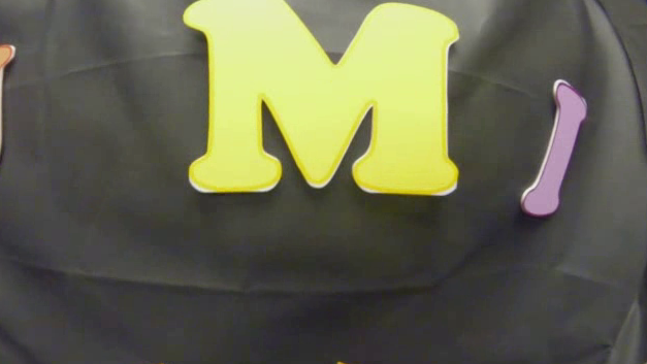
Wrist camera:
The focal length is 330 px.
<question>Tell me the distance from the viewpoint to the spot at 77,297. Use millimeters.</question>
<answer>approx. 429 millimeters</answer>
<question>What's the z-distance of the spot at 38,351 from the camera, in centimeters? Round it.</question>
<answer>approx. 44 centimeters</answer>
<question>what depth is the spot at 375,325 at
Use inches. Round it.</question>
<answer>approx. 21 inches</answer>
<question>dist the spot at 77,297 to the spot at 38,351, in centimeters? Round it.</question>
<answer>approx. 28 centimeters</answer>
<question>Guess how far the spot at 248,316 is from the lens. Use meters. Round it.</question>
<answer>approx. 0.48 meters</answer>
